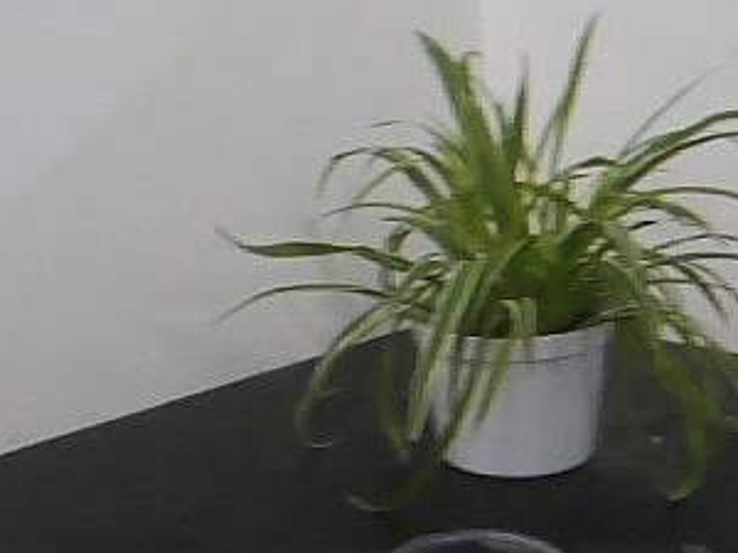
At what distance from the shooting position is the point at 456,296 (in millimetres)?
884

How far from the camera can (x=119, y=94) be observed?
1181 millimetres

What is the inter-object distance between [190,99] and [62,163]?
6.00 inches

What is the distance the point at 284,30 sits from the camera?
51.38 inches

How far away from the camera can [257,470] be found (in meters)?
1.070

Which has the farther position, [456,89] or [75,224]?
[75,224]

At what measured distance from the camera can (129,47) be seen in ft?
3.874

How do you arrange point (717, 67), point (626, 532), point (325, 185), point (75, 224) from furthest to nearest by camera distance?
point (325, 185), point (717, 67), point (75, 224), point (626, 532)

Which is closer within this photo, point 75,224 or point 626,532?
point 626,532

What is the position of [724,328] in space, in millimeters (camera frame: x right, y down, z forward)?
(400, 58, 1339)

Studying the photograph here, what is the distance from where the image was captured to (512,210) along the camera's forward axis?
1018mm

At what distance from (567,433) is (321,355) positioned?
44.3 cm

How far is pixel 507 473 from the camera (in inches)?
40.27

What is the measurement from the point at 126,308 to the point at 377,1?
0.458 m

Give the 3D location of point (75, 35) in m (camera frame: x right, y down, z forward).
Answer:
(-0.265, -0.219, 1.143)

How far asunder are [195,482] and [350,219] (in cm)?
44.4

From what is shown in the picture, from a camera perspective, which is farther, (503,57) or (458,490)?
(503,57)

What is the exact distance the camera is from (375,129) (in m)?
1.411

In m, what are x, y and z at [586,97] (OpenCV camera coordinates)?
(0.256, -0.212, 1.420)

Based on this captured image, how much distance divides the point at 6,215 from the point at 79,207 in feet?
0.238

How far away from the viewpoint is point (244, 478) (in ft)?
3.457

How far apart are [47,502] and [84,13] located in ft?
1.457

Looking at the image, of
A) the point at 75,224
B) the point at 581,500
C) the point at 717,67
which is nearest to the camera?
the point at 581,500
